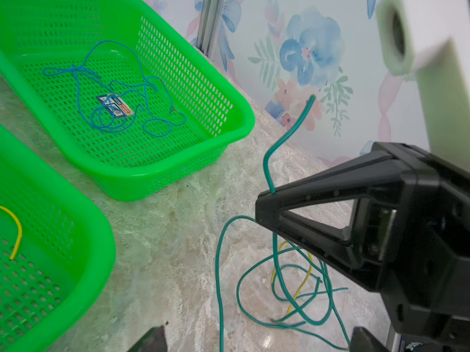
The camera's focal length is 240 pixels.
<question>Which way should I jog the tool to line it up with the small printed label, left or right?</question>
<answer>left</answer>
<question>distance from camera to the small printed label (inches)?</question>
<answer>15.5 inches</answer>
